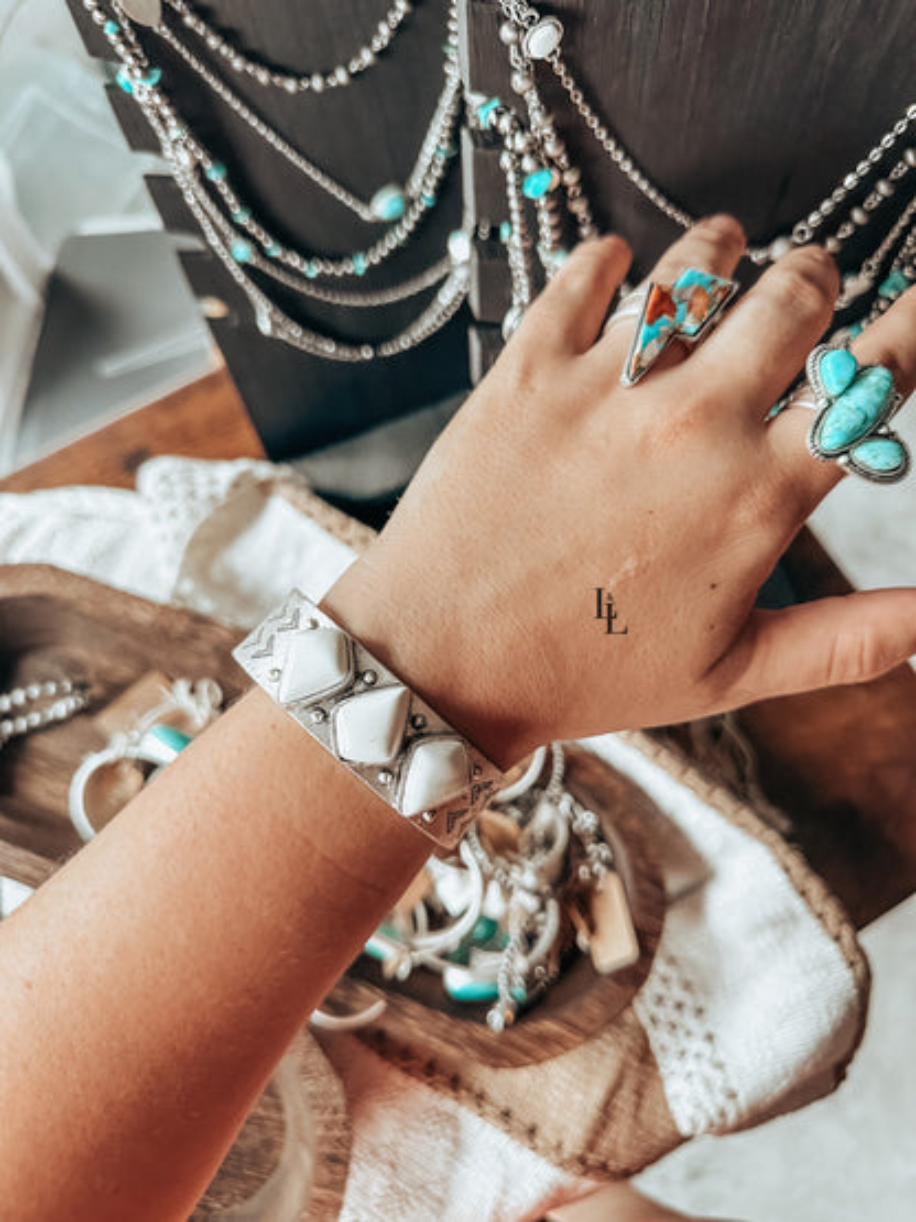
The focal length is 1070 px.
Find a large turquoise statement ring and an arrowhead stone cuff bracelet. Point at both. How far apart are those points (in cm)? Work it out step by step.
Large turquoise statement ring: at (674, 318), depth: about 23.4 cm
Arrowhead stone cuff bracelet: at (368, 718), depth: about 20.1 cm
Difference across the image: about 10.6 cm
Depth difference = 23.4 - 20.1 = 3.3 cm
Distance = sqrt(difference across the image^2 + depth difference^2) = sqrt(10.6^2 + 3.3^2) = 11.1 cm
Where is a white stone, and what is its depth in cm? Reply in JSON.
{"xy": [371, 725], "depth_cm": 20.0}
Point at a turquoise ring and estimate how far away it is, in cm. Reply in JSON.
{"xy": [853, 415], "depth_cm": 21.8}
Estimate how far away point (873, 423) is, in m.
0.22
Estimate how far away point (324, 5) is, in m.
0.26
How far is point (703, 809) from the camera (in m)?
0.30
